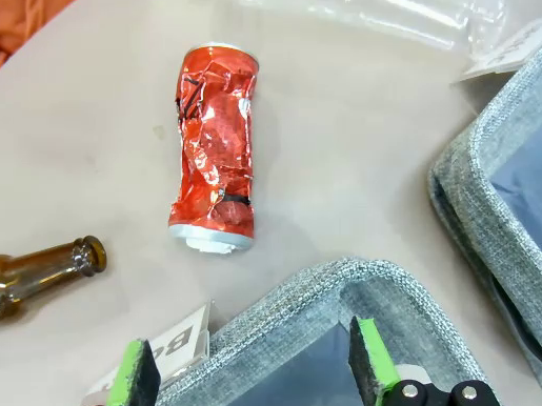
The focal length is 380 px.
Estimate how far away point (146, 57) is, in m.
0.282
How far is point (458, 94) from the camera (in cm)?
23.9
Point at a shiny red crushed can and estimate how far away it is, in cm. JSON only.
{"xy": [215, 151], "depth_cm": 22.0}
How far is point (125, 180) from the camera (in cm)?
27.2
